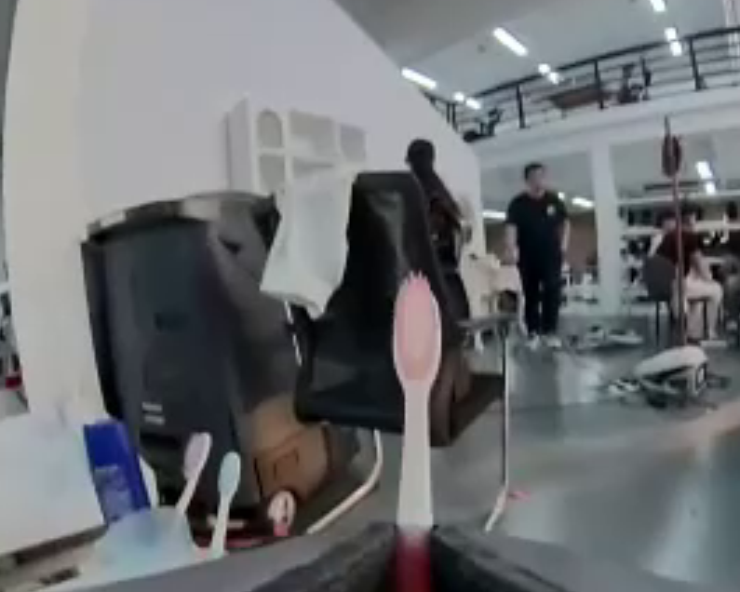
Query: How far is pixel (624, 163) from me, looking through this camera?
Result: 5.1 m.
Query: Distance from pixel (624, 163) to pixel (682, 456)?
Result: 5.1 m.
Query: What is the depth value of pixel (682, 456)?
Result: 1.3 m.
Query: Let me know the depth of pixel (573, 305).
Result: 5.1 m.
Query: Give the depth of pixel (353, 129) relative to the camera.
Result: 3.0 m.
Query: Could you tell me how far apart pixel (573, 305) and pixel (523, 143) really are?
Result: 2.4 m.
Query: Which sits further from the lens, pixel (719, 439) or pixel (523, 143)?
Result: Pixel (523, 143).
